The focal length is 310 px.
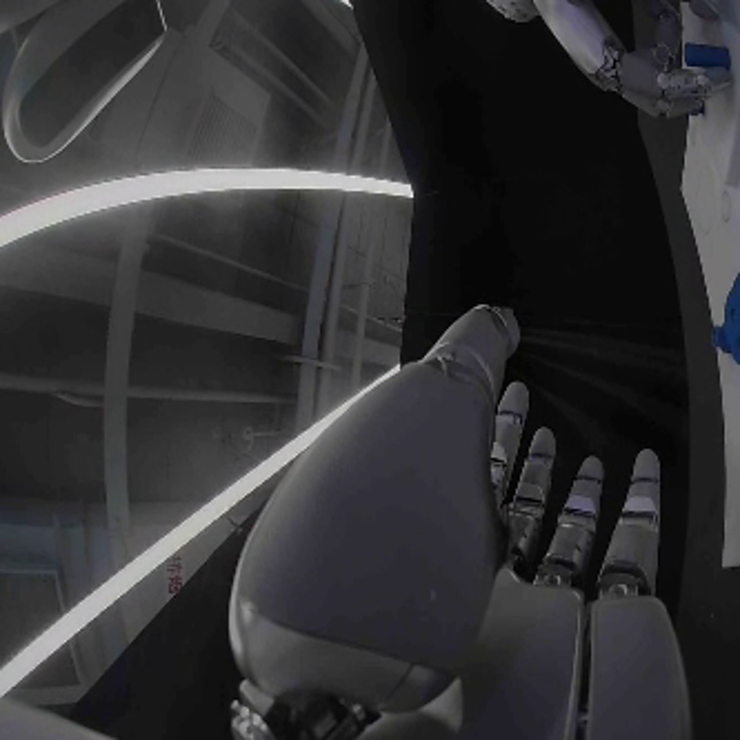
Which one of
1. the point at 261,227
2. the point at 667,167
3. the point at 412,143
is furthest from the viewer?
the point at 261,227

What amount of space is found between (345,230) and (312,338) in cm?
78.6

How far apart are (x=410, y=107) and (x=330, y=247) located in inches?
50.16

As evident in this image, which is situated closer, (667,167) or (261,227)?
(667,167)

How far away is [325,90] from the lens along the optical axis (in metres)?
2.457

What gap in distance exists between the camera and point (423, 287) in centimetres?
156.8

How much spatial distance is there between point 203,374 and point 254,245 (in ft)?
2.566

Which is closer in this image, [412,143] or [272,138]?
[412,143]

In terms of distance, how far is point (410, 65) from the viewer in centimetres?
116.4

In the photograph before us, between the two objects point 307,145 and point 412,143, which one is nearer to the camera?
point 412,143

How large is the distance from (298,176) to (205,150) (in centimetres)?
78.7

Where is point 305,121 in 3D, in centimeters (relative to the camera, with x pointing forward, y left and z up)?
(236.8, 64.0, 177.7)

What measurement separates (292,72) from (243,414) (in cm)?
233.0

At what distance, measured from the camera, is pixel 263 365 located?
228.4 centimetres

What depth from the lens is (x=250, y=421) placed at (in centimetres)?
223.7

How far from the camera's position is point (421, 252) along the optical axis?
5.304 ft

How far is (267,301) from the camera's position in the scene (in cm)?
216.0

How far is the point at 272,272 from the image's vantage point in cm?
216.6

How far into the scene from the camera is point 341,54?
2473 millimetres

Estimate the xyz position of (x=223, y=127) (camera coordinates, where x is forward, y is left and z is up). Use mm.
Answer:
(1790, 1092, 1359)

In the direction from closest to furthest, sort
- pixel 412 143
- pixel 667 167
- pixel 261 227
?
pixel 667 167 → pixel 412 143 → pixel 261 227

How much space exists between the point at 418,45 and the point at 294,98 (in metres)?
1.633

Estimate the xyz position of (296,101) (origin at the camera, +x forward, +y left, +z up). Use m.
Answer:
(2.250, 0.713, 1.874)
